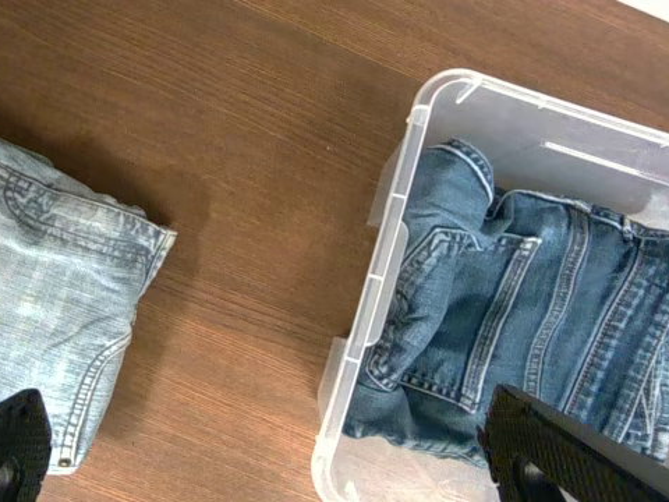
the container seen at (566, 151) left-right offset:
right 20.4 cm
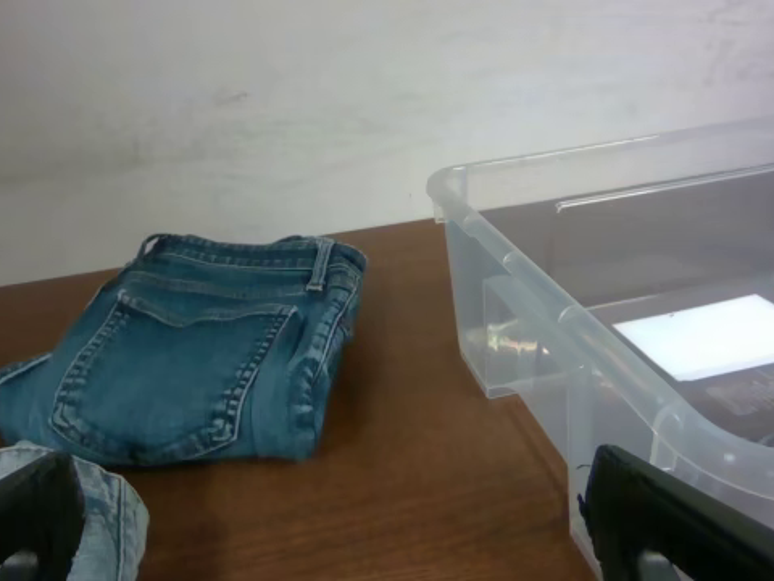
the container seen at (650, 250) left-right offset:
right 24.3 cm
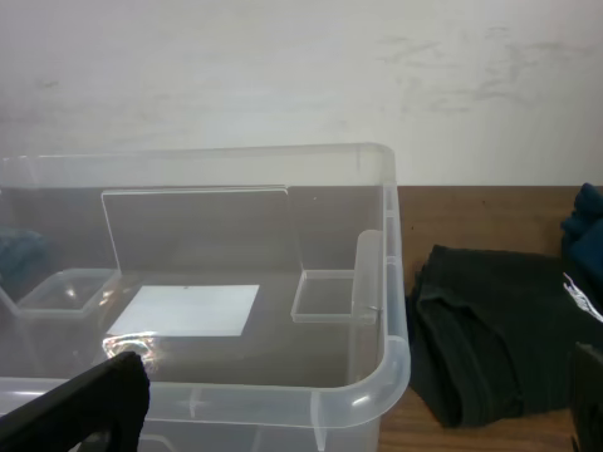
the container seen at (209, 259) left-right offset:
left 14.2 cm
